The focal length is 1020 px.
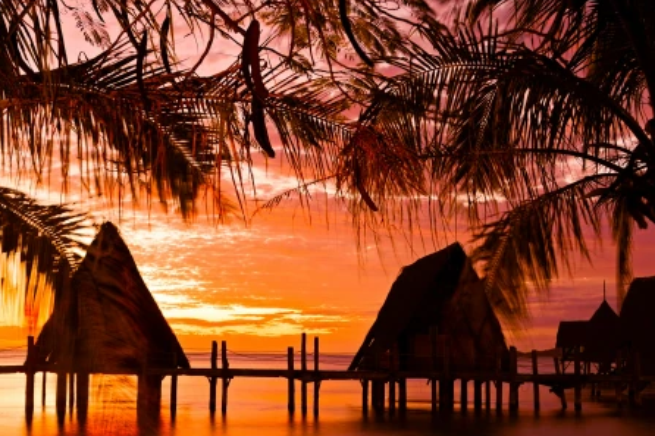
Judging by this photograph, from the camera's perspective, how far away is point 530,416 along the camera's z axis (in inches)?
1360

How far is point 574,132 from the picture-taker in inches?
251

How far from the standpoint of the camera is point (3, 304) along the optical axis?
625cm

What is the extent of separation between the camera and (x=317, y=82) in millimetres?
4970

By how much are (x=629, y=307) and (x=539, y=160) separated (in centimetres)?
3440

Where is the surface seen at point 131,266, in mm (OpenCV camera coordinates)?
(-4278, 1054, 22043)

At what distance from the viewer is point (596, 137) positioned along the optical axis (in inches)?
247

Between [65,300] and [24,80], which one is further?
[65,300]

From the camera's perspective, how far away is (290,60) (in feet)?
8.36

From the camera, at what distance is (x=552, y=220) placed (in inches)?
279

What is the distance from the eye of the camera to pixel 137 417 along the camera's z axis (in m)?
27.3

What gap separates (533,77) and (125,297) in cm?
272

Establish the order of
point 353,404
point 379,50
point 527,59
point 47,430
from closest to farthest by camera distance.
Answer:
point 379,50 < point 527,59 < point 47,430 < point 353,404

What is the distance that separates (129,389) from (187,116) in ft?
5.48

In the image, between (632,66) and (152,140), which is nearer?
(152,140)

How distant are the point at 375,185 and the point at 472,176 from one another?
9.10ft

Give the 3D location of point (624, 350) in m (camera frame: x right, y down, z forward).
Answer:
(11.51, 5.15, 40.33)

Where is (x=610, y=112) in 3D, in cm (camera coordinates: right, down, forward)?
(165, -62, 615)

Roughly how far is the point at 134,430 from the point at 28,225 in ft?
72.9

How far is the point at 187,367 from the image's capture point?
2898 centimetres

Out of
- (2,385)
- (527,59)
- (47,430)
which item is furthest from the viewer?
(2,385)

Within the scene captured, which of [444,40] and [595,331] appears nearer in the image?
[444,40]

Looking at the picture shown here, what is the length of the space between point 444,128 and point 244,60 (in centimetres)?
493
